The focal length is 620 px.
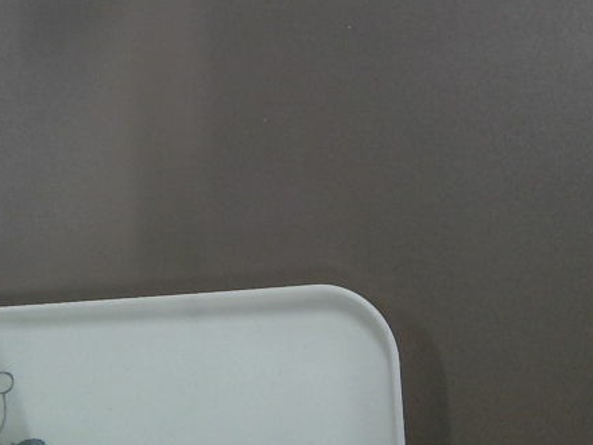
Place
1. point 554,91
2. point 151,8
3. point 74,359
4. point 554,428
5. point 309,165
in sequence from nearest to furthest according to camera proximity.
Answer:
point 554,428 < point 554,91 < point 309,165 < point 74,359 < point 151,8

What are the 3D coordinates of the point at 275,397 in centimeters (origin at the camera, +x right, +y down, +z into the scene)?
(-1.0, 8.2, 29.2)

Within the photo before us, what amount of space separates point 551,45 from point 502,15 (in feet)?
0.087

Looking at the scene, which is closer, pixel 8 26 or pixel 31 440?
pixel 31 440

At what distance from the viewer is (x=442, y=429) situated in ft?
0.876

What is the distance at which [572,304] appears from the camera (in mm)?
260

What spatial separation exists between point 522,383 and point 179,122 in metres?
0.212

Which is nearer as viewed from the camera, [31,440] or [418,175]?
[418,175]

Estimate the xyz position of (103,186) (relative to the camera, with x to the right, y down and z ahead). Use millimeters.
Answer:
(-109, -20, 347)

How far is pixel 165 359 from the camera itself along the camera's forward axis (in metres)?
0.314

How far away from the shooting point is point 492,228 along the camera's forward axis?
275 millimetres

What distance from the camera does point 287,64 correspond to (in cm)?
32.2

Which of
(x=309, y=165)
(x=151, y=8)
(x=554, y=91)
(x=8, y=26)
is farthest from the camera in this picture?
(x=8, y=26)

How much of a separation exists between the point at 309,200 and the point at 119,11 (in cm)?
17.0

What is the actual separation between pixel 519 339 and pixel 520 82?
0.368 ft

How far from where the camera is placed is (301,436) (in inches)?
11.21

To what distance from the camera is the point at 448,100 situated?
29.1 cm

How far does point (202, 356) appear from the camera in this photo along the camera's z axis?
307mm

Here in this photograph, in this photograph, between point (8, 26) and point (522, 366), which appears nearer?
point (522, 366)

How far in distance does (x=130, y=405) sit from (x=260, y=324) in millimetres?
83

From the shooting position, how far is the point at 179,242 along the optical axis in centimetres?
32.5

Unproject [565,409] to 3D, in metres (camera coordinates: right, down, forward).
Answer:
(0.107, 0.074, 0.254)

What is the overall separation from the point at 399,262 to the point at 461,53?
3.99 inches
